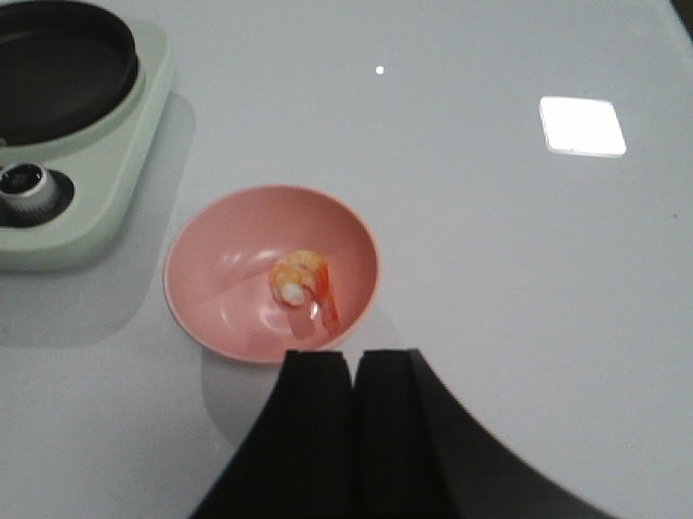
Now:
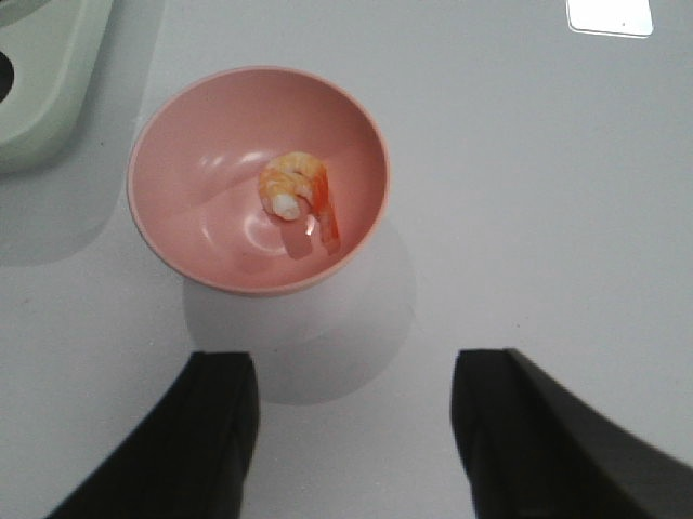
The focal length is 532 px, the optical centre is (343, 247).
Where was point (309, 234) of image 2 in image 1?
[312, 318]
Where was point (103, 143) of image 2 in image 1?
[138, 245]
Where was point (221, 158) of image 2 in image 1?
[239, 256]
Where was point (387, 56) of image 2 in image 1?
[376, 175]
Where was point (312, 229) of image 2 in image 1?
[314, 314]
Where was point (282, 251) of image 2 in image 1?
[288, 331]
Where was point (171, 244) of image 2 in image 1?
[197, 325]
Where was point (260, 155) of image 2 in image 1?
[271, 253]
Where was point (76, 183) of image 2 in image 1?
[114, 278]
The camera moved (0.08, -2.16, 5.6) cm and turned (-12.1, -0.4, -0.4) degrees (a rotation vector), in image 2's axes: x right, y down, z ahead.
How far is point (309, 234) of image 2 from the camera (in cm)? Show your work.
Match in image 1: (312, 318)
Lens distortion: small
With the camera's turn undone = (312, 318) rotated by (12.1, 0.4, 0.4) degrees = (316, 205)
Parallax in y = 205 - 234 = -29 px
Pixels from centre = 205 - 247 = -42 px
Depth = (focal length * move down - pixels from centre * move ahead) / parallax = (532 * (-2.16) - (-42) * 5.6) / (-29) = (-1149.12 - (-235.2)) / (-29) = -913.92 / (-29) = 31.5 cm
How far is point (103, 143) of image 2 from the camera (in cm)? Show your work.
Match in image 1: (138, 245)
Lens distortion: small
With the camera's turn undone = (138, 245) rotated by (12.1, 0.4, 0.4) degrees = (138, 130)
Parallax in x = 138 - 103 = 35 px
Pixels from centre = 138 - 343 = -205 px
Depth = (focal length * move right - pixels from centre * move ahead) / parallax = (532 * 0.08 - (-205) * 5.6) / 35 = (42.56 - (-1148)) / 35 = 1190.56 / 35 = 34.0 cm
